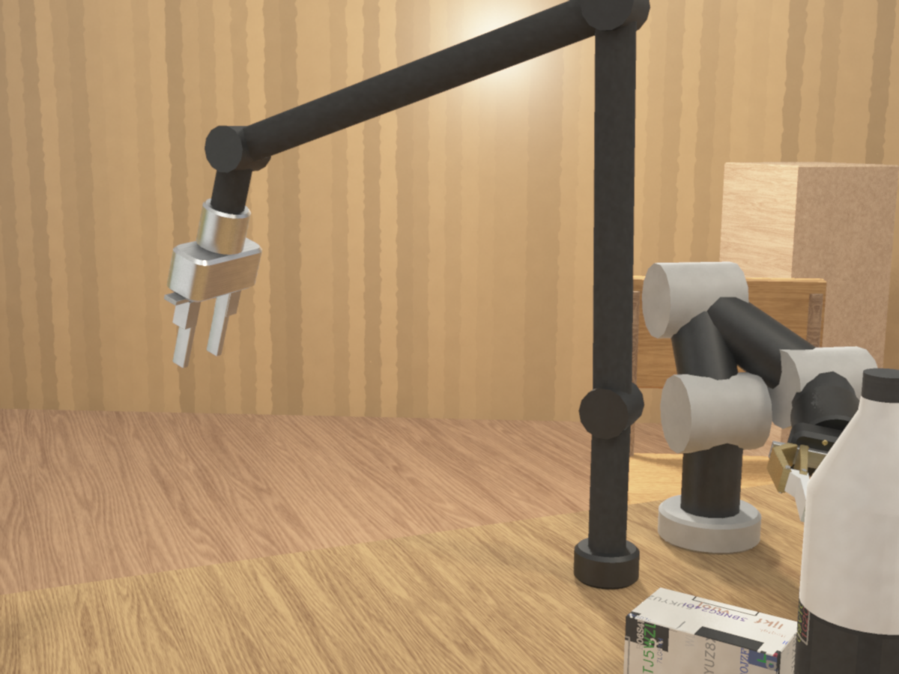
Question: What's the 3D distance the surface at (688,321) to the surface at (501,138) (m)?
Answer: roughly 3.10 m

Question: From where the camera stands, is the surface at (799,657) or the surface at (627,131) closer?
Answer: the surface at (799,657)

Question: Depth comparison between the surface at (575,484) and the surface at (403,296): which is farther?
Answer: the surface at (403,296)

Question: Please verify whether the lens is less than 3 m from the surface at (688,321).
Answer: yes

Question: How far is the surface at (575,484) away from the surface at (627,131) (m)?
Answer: roughly 2.69 m

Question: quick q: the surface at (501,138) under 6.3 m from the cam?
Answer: yes

